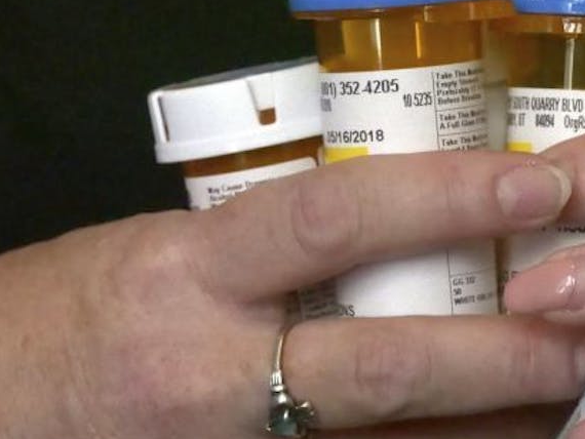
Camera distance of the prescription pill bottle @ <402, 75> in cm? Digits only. 46.0
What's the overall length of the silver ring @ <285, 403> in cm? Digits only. 2.4
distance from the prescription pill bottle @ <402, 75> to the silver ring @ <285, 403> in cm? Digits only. 7.5
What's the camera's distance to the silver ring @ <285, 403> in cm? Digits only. 47.1
